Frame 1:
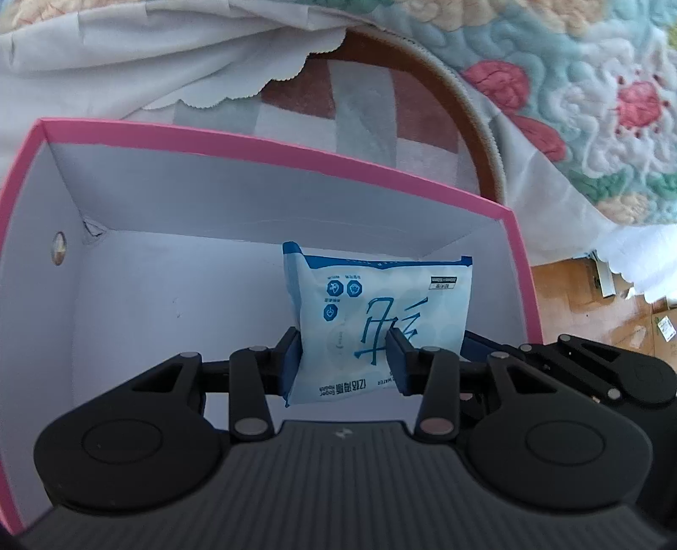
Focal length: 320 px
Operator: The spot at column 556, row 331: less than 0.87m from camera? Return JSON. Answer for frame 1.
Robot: {"result": true}
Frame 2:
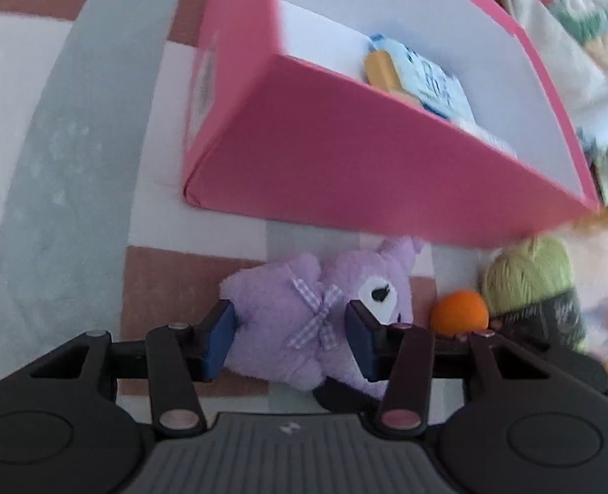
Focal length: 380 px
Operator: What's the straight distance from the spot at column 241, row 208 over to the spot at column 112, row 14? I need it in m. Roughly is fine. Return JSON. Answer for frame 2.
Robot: {"result_m": 0.16}
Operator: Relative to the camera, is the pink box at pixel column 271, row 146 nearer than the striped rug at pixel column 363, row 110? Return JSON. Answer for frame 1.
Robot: {"result": true}
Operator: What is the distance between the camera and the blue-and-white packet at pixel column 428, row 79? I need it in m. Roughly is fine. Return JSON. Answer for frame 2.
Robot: {"result_m": 0.30}
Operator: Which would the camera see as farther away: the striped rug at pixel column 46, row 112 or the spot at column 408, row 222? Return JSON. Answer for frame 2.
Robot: {"result": "spot at column 408, row 222"}
